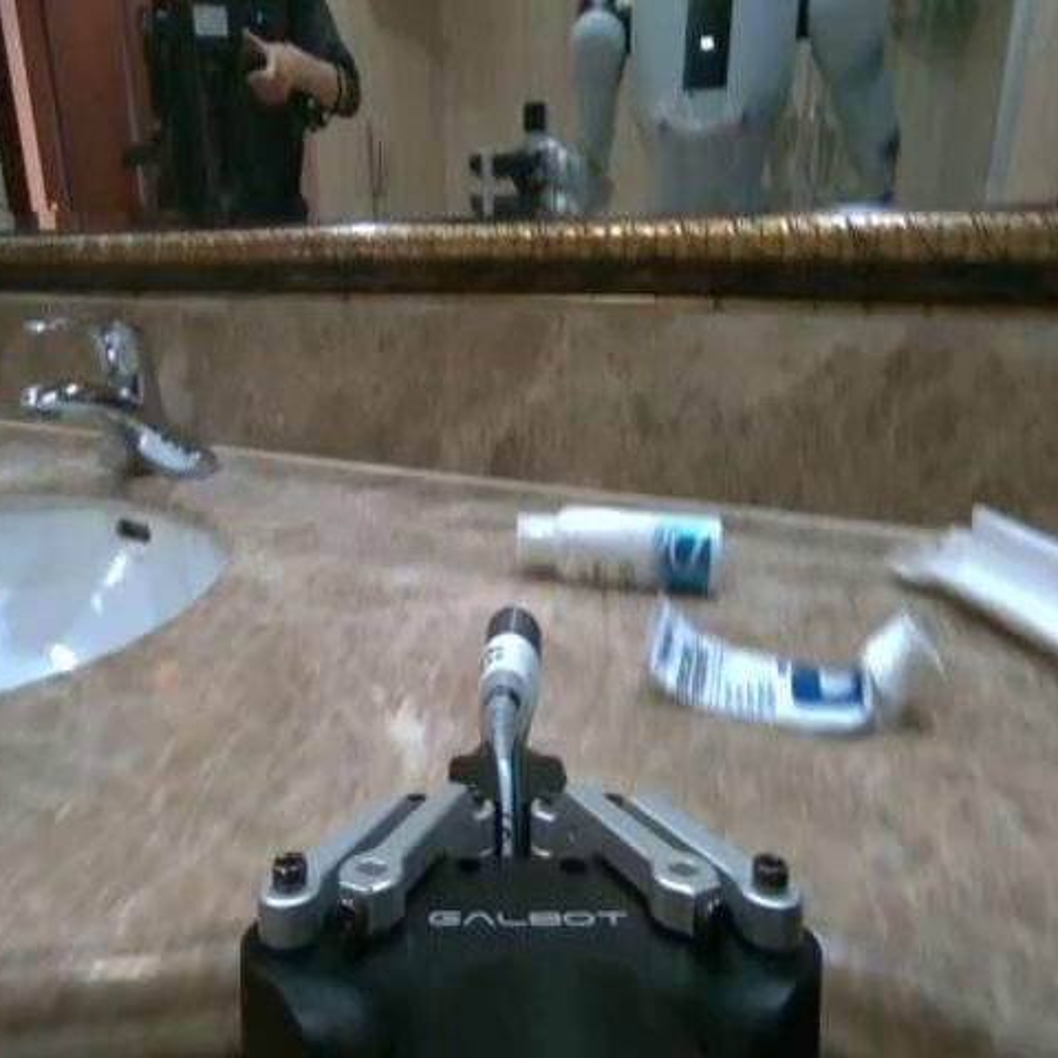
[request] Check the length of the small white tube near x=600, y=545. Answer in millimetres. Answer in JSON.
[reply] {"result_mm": 137}
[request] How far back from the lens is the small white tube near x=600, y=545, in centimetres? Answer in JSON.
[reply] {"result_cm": 48.8}
